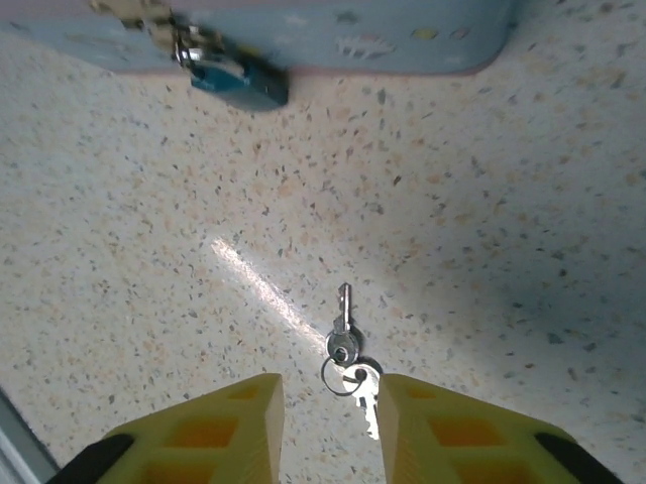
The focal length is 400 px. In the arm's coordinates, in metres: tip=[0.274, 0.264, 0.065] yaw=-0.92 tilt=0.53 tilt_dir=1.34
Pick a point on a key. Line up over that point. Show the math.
Key: at (341, 343)
Where the gripper would land: (382, 332)
Offset right in the picture ≈ -0.015 m
Offset up in the picture ≈ -0.005 m
Picture right, in the arm's axes = (cos(yaw), sin(yaw)) = (cos(-0.92), sin(-0.92)) = (0.606, -0.796)
Picture up, in the arm's axes = (-sin(yaw), cos(yaw)) = (0.796, 0.606)
Move = offset right · picture right + offset up · picture up = -0.015 · (0.606, -0.796) + (-0.005) · (0.796, 0.606) = (-0.013, 0.009) m
New position = tip + move = (0.274, 0.264) + (-0.013, 0.009) = (0.261, 0.273) m
Distance to move = √((-0.013)² + 0.009²) = 0.016 m
Lined up already (within 0.02 m)? 0.016 < 0.02, so yes
